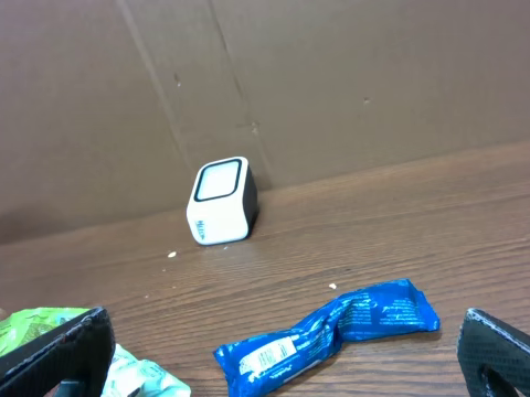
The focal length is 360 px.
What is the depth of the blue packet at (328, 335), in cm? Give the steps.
Real span ≈ 18.1 cm
Endpoints: (225, 374), (426, 298)
Span in the image = √((426 - 225)² + (374 - 298)²) = 215 px
Depth = focal length × real span / span in the image = 360 × 18.1 / 215 = 30.3 cm
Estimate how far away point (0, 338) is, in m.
0.380
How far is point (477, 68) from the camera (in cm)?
52.8
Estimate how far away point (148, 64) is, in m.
0.596
